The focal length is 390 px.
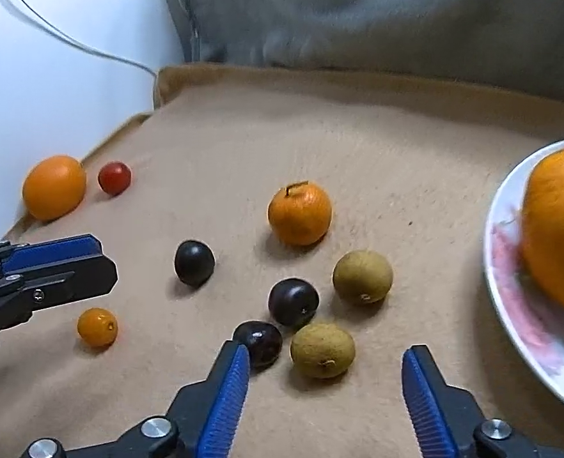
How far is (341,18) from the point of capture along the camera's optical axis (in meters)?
0.29

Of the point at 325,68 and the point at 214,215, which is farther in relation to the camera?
the point at 325,68

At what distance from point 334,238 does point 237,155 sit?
138 mm

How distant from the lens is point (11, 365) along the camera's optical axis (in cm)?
24.0

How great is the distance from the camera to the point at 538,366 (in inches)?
4.31

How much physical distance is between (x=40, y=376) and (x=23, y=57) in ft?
1.08

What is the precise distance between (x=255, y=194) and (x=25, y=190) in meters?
0.27

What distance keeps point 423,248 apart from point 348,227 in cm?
4.7

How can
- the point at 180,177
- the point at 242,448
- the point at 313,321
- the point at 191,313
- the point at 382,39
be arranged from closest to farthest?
the point at 242,448
the point at 313,321
the point at 191,313
the point at 382,39
the point at 180,177

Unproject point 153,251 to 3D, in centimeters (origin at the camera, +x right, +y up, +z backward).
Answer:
(-9.4, -1.5, -27.6)

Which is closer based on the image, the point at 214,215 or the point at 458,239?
the point at 458,239

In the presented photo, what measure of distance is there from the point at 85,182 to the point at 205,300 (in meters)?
0.25

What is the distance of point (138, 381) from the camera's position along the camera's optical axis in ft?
0.65

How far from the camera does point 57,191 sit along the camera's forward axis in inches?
14.17

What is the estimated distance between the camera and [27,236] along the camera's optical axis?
1.229 feet

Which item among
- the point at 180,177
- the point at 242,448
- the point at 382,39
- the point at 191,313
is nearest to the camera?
the point at 242,448

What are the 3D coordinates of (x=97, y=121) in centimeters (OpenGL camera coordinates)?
(-22.5, 13.2, -43.0)

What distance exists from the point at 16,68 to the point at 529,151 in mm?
483

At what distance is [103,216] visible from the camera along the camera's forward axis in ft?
1.11

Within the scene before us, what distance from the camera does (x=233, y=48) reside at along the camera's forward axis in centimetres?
43.2

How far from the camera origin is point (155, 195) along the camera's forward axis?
33.1 centimetres

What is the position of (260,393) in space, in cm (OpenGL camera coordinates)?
(-1.1, -7.6, -17.2)
